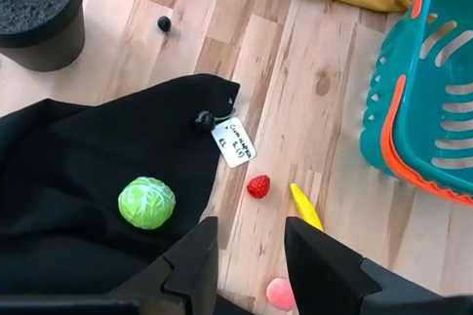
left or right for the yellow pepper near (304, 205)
Easy: right.
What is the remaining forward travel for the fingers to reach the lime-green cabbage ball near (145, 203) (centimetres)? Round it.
16 cm along the approach axis.
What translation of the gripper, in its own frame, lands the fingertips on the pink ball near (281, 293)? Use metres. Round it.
The fingertips will meet the pink ball near (281, 293) after a gripper-frame move of 0.04 m to the right, 0.17 m down and 0.17 m forward.
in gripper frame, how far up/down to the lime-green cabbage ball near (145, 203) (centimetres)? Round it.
You'd move 6 cm down.
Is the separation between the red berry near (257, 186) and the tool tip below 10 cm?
No.
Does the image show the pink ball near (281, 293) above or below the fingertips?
The pink ball near (281, 293) appears below the fingertips in the image.
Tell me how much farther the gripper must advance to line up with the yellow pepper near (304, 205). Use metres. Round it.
Estimated 0.22 m.
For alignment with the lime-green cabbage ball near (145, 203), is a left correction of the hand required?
Yes.
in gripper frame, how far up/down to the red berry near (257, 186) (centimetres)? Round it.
The TCP, moving up or down in gripper coordinates to center on the red berry near (257, 186), needs to go 7 cm down.
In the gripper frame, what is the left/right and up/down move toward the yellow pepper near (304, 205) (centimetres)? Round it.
It's 7 cm to the right and 9 cm down.
